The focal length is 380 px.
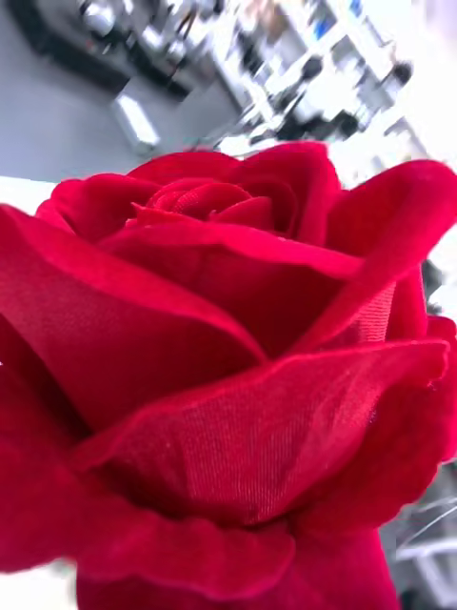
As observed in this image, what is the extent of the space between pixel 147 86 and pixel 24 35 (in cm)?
128.8

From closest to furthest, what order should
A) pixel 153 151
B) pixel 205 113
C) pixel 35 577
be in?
pixel 35 577 → pixel 153 151 → pixel 205 113

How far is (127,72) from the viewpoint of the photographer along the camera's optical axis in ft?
8.173

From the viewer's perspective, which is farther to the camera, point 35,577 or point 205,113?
point 205,113

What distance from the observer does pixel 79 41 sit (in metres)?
2.206

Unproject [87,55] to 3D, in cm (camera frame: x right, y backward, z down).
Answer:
(-85.1, -225.4, -152.4)

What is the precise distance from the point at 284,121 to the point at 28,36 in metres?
1.529

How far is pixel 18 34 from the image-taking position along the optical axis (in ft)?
6.836

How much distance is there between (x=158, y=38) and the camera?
3.504 metres

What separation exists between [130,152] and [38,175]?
890 millimetres

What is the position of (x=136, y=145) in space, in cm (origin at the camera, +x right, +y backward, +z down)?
(-60.1, -248.7, -107.1)

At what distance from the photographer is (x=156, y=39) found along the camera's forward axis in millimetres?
3488

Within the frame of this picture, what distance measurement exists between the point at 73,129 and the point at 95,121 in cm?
27.1

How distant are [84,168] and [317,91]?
133.4 centimetres

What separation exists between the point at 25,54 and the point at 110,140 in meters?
0.599

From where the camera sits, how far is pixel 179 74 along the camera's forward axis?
143.63 inches

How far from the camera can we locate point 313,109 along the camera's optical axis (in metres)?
2.055

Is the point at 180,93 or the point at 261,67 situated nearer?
the point at 261,67

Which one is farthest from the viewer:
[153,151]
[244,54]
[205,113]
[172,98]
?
[205,113]

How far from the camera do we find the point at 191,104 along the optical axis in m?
4.049

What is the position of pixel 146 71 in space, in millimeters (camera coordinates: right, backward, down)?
(-695, -3201, -2029)

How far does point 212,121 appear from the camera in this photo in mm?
4343
